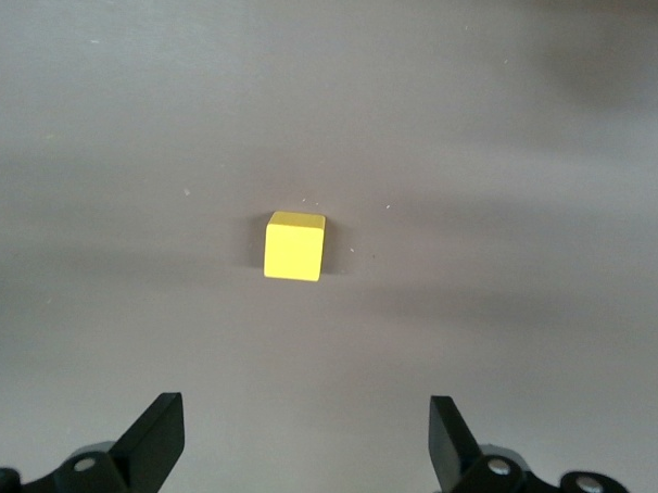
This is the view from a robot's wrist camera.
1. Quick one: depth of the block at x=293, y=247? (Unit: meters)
0.367 meters.
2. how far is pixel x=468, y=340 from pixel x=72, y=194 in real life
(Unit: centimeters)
42.7 centimeters.
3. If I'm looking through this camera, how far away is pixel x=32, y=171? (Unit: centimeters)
39.9 centimeters.
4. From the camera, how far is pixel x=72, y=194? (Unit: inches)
16.0 inches.
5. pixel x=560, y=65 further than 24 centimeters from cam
Yes.
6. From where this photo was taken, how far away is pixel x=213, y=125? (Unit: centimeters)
38.3 centimeters.
